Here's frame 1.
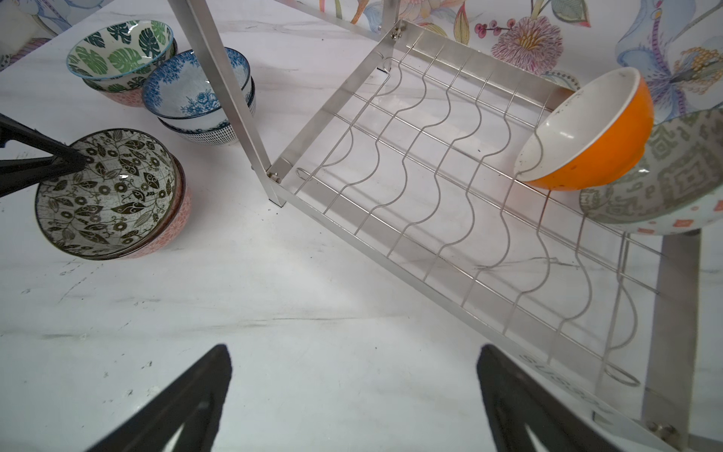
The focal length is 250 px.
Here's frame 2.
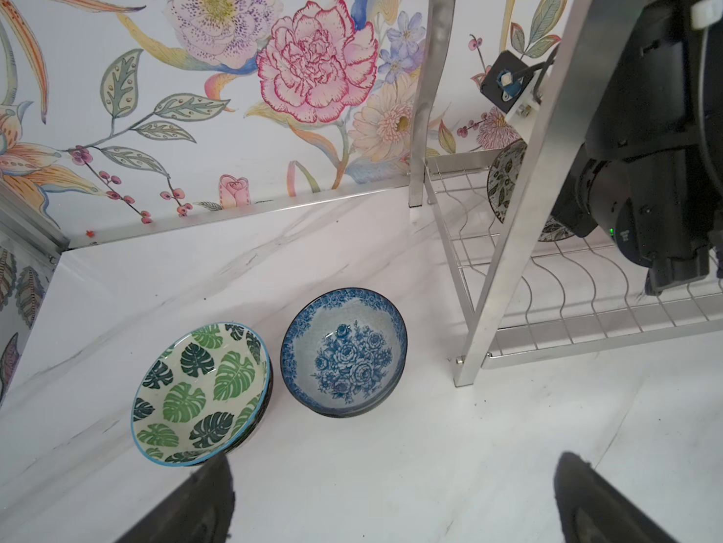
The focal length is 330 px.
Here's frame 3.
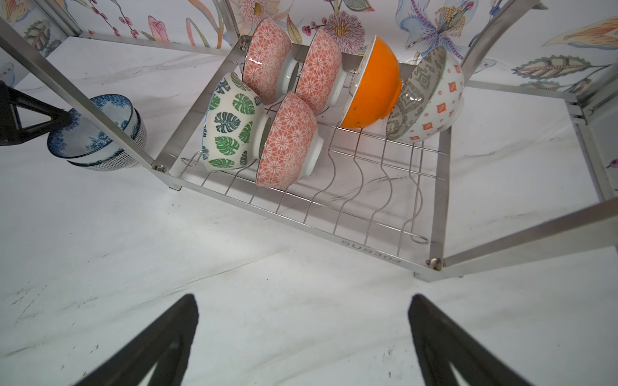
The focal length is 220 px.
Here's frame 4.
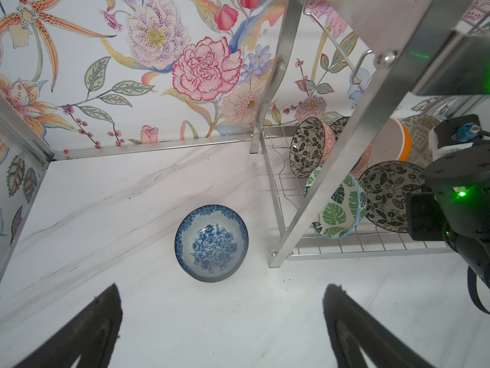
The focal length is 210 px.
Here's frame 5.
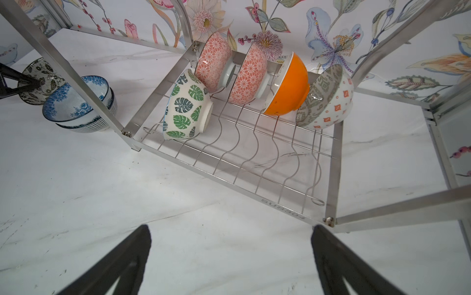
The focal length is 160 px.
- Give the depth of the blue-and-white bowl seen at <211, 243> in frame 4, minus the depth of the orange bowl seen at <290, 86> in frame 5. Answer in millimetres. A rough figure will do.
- 101 millimetres
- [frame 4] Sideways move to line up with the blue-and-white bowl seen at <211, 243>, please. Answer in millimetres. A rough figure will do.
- 21 millimetres to the left
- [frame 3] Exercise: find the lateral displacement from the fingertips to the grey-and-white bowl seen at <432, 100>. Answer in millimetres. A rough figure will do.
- 141 millimetres to the right
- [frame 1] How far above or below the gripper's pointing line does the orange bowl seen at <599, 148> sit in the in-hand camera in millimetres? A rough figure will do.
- 43 millimetres up
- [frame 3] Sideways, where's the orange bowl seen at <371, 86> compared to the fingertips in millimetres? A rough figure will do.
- 80 millimetres to the right
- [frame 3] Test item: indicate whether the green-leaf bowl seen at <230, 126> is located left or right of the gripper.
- left
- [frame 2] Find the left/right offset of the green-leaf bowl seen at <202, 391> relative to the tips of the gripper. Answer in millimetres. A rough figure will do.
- 194 millimetres to the left
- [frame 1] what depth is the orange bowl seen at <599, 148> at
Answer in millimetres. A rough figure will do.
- 205 millimetres
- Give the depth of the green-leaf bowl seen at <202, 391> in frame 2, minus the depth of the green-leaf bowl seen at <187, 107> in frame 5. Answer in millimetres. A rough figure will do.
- 88 millimetres
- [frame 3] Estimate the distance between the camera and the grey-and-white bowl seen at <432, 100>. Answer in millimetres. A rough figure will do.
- 237 millimetres
